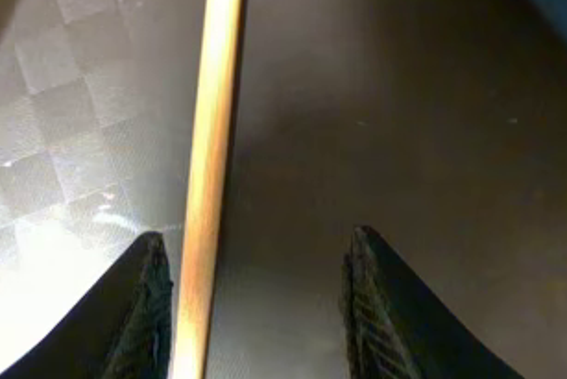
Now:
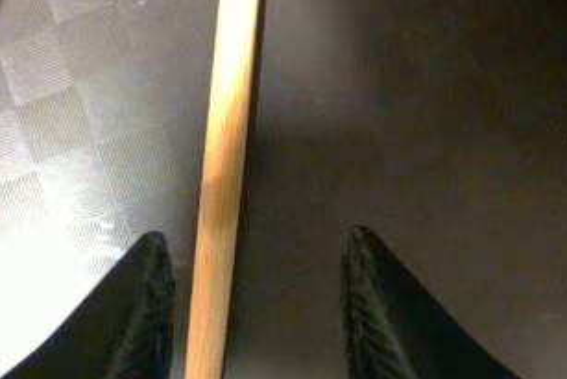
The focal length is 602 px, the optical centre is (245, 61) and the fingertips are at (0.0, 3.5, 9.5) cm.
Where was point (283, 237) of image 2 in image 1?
[263, 205]
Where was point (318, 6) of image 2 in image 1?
[293, 4]
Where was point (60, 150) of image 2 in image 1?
[69, 133]
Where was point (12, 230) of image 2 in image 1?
[25, 201]
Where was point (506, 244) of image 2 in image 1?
[457, 210]
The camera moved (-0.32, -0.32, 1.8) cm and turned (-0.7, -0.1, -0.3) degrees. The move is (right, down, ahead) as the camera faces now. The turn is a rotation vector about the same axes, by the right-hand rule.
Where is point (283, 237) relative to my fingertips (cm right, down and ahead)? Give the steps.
In image 1: (263, 205)
Lens distortion: small
Without the rotation = (263, 205) rotated by (0.7, 0.1, 0.3) degrees = (263, 197)
Disparity in y = 197 - 237 = -40 px
Pixels from centre = 197 - 61 = 136 px
Depth = (focal length * move down - pixels from centre * move ahead) / disparity = (602 * (-0.32) - 136 * 1.8) / (-40) = (-192.64 - 244.8) / (-40) = -437.44 / (-40) = 10.9 cm
Right of the camera = (x - centre x) * depth / focal length = (283 - 245) * 10.9 / 602 = 0.7 cm
Down from the camera = (y - centre y) * depth / focal length = (237 - 61) * 10.9 / 602 = 3.2 cm
From the fingertips = (right, down, depth) - fingertips = (0.7, 3.2, 10.9) - (0.0, 3.5, 9.5) = (0.7, -0.3, 1.4) cm
Between the fingers? maybe
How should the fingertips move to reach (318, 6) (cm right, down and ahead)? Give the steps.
In image 1: (293, 4)
Lens distortion: small
Without the rotation = (293, 4) rotated by (0.7, 0.1, 0.3) degrees = (294, -3)
Disparity in x = 294 - 318 = -24 px
Pixels from centre = 294 - 245 = 49 px
Depth = (focal length * move right - pixels from centre * move ahead) / disparity = (602 * (-0.32) - 49 * 1.8) / (-24) = (-192.64 - 88.2) / (-24) = -280.84 / (-24) = 11.7 cm
Right of the camera = (x - centre x) * depth / focal length = (318 - 245) * 11.7 / 602 = 1.4 cm
Down from the camera = (y - centre y) * depth / focal length = (6 - 61) * 11.7 / 602 = -1.1 cm
From the fingertips = (right, down, depth) - fingertips = (1.4, -1.1, 11.7) - (0.0, 3.5, 9.5) = (1.4, -4.6, 2.2) cm
Between the fingers? no
